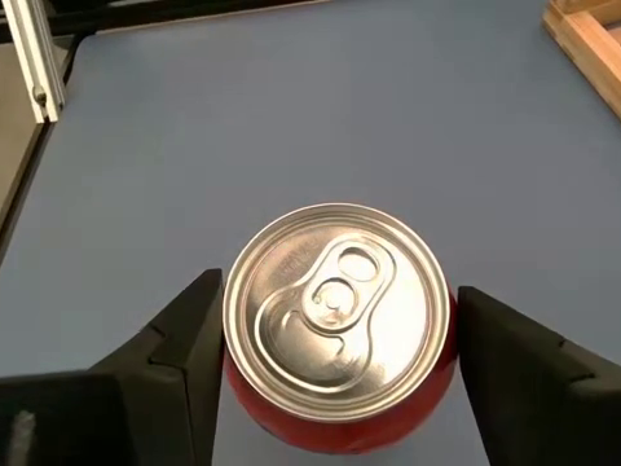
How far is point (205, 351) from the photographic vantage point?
6.4cm

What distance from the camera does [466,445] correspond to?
168 mm

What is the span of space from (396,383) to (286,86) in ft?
0.681

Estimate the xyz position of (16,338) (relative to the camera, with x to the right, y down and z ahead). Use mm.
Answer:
(-142, 51, 204)

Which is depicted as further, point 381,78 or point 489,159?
point 381,78

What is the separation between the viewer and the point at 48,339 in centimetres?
20.2

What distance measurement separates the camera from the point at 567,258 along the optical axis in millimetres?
195

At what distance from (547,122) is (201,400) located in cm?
23.3

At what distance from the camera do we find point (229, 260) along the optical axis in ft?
0.685

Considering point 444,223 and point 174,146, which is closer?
point 444,223

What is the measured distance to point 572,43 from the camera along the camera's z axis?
0.237 meters

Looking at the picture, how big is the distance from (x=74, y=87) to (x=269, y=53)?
126mm

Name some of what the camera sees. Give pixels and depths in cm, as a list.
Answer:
- red Fanta strawberry can (335, 304): 8.9 cm

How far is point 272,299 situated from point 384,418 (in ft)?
0.109

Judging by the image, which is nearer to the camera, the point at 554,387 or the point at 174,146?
the point at 554,387

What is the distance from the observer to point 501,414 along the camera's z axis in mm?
88

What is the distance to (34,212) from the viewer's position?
0.232 m

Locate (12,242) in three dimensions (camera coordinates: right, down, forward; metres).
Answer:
(-0.160, 0.005, 0.226)
